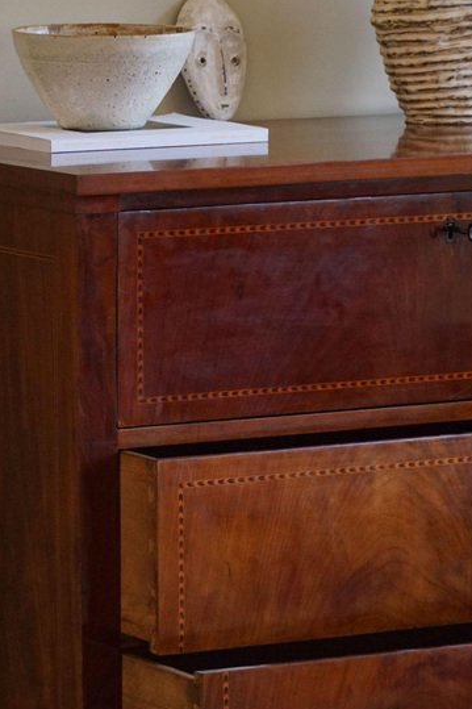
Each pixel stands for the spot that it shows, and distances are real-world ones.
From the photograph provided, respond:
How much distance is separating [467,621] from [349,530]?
211 mm

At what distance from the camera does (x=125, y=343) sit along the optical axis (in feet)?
10.9

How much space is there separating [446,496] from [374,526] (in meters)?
0.09

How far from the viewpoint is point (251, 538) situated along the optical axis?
3330 millimetres

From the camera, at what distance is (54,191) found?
10.9 ft

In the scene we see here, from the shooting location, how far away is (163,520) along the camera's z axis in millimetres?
3271

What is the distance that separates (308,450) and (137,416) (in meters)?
0.17

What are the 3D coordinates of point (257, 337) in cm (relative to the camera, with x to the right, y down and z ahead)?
(2, -2, 341)

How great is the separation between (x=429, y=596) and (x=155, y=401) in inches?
13.9

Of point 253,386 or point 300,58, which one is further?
point 300,58

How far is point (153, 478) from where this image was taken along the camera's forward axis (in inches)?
129

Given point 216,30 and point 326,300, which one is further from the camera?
point 216,30

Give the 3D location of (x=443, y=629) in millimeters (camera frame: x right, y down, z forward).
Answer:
(219, 290, 3656)

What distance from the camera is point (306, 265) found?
3.43 m

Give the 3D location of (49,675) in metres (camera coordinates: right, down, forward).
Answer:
(-0.19, 0.32, 3.50)

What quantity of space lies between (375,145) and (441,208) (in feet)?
0.69

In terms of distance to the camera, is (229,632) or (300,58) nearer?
(229,632)

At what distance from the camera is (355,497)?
11.1 feet

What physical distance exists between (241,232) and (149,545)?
0.32 m

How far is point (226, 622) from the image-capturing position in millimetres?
3339

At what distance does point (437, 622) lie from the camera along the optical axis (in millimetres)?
3504
